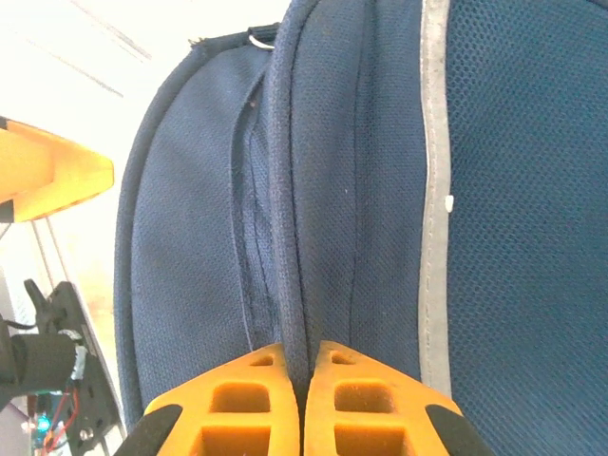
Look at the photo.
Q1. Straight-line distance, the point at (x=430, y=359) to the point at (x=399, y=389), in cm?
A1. 4.7 centimetres

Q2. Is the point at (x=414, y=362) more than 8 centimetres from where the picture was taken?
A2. yes

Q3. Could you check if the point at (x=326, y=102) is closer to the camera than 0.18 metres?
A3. yes

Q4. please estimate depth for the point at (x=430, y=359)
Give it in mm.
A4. 110 millimetres

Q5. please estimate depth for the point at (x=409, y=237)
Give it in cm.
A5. 11.2 centimetres

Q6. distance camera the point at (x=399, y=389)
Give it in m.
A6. 0.069 metres

